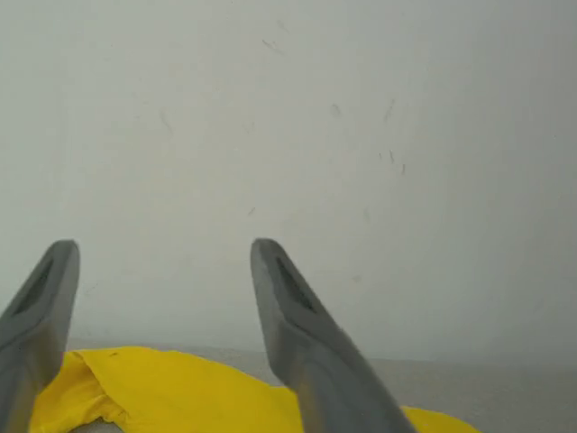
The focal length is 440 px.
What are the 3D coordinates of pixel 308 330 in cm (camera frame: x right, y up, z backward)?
(0.3, -2.0, -8.2)

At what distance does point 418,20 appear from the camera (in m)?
0.550

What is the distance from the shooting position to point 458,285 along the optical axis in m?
0.679

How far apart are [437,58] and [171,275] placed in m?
0.423

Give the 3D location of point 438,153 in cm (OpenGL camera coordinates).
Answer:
(18.2, 7.9, -60.8)

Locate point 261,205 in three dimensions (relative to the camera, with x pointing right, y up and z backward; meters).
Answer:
(-0.036, 0.014, -0.578)

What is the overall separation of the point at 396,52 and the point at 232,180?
245 millimetres

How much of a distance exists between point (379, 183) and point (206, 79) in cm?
25.4

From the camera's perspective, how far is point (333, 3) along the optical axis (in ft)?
1.705

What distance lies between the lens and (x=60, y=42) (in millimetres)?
458

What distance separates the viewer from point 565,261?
0.703m

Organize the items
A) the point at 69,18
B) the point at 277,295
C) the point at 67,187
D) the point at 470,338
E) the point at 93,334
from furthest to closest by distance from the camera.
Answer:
1. the point at 470,338
2. the point at 93,334
3. the point at 67,187
4. the point at 69,18
5. the point at 277,295

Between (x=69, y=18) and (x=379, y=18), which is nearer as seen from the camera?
(x=69, y=18)

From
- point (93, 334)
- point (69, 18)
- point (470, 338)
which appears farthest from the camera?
point (470, 338)

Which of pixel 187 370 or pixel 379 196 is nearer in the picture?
pixel 187 370

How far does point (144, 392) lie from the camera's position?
330 mm

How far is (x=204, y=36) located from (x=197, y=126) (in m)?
0.105

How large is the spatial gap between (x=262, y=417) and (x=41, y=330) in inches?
10.09

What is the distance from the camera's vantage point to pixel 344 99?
55.8cm

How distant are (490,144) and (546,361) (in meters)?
0.353

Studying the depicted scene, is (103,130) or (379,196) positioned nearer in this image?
(103,130)

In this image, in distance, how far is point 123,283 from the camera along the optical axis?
0.571 m

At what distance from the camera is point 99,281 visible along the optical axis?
562 millimetres
